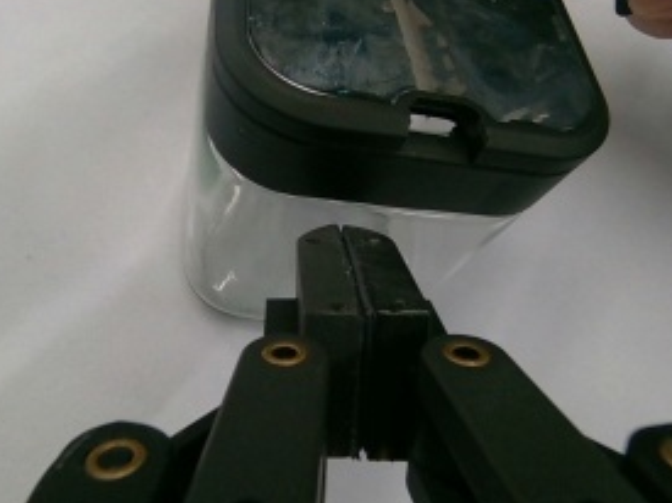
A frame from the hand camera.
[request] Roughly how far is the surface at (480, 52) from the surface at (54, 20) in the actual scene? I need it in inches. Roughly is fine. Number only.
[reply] 6
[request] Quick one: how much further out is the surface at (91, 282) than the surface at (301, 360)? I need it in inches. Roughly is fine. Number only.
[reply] 3
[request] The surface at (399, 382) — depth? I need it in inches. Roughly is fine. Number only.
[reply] 3
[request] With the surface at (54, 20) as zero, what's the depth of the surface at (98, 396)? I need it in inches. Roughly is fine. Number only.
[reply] -2
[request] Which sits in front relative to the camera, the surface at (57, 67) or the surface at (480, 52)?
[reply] surface at (480, 52)
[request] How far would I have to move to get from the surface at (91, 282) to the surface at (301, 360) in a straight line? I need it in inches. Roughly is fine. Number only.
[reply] 4
